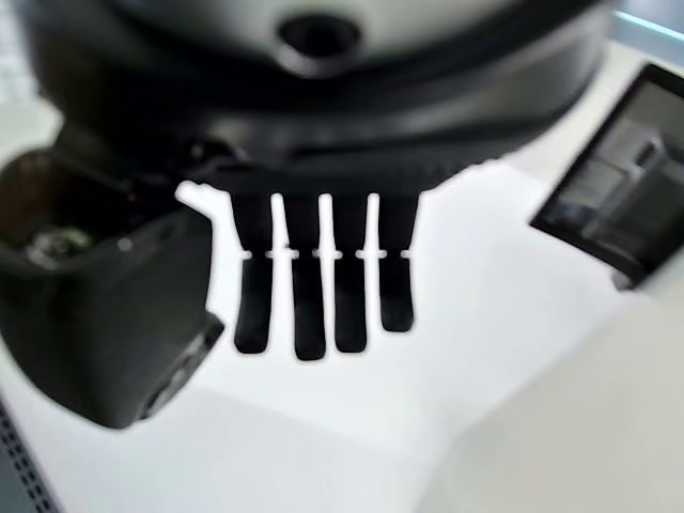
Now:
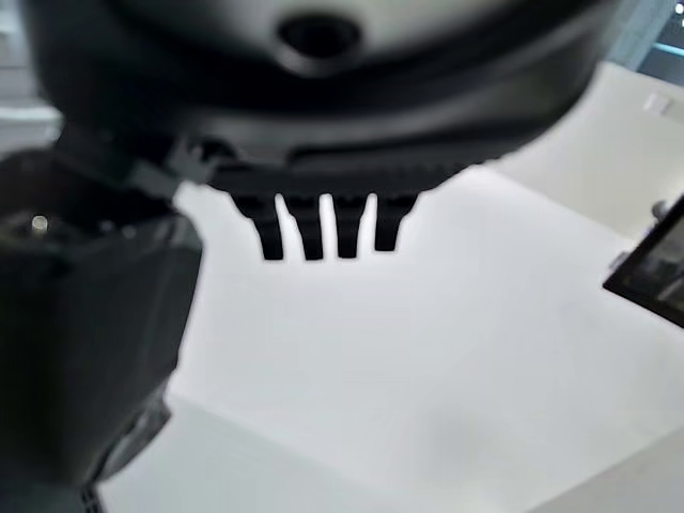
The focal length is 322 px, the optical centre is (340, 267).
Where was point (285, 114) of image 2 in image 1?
on the gripper
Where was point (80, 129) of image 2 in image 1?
on the gripper
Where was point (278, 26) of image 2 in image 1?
on the gripper
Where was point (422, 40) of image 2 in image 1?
on the gripper
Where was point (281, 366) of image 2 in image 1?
[227, 322]
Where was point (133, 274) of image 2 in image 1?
on the gripper
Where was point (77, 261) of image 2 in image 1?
on the gripper
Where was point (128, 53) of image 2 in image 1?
on the gripper
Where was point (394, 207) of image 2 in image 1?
on the gripper
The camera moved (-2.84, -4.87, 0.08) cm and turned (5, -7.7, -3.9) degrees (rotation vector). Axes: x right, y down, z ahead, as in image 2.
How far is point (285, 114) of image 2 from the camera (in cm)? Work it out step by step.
In image 1: it moves with the camera, so can't triangulate
Depth by eye ≈ 5.0 cm
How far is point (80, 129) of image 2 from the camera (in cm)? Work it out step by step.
In image 1: it moves with the camera, so can't triangulate
Depth by eye ≈ 5.6 cm
